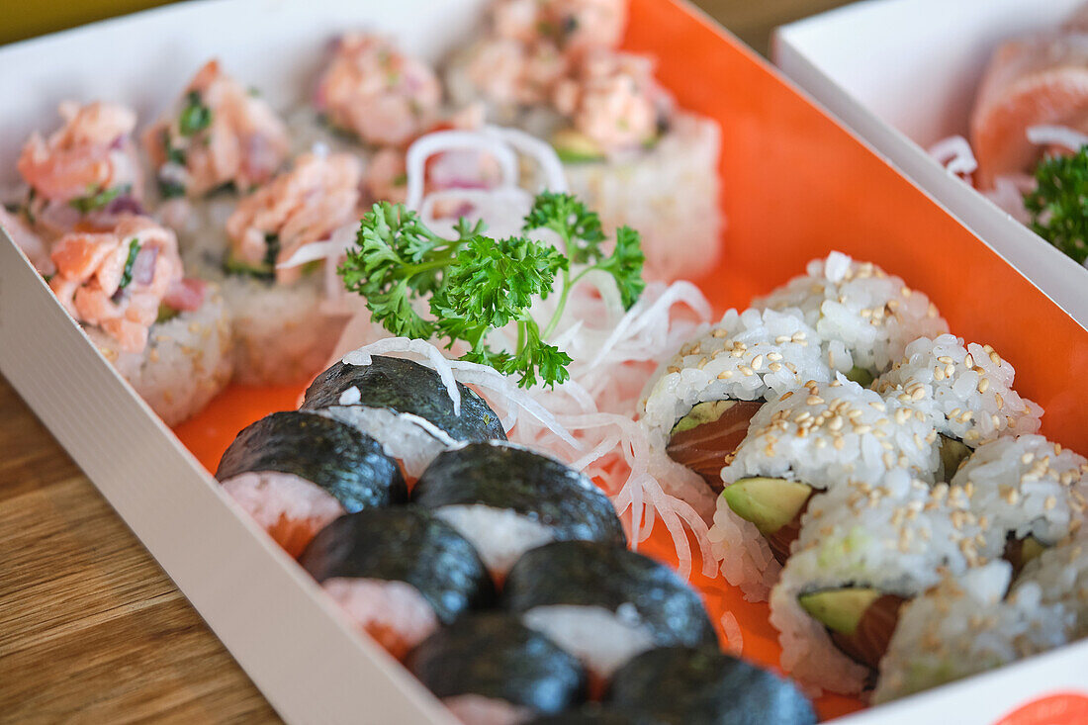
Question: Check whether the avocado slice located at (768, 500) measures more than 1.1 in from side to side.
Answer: no

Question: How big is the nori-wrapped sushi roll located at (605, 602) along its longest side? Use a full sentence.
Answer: Along its longest axis, the nori-wrapped sushi roll located at (605, 602) measures 1.2 in.

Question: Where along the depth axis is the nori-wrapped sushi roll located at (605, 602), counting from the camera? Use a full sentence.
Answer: The nori-wrapped sushi roll located at (605, 602) appears at a camera distance of 9.0 in.

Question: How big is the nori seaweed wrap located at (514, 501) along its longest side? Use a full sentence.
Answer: In real life, the nori seaweed wrap located at (514, 501) is about 1.3 in long.

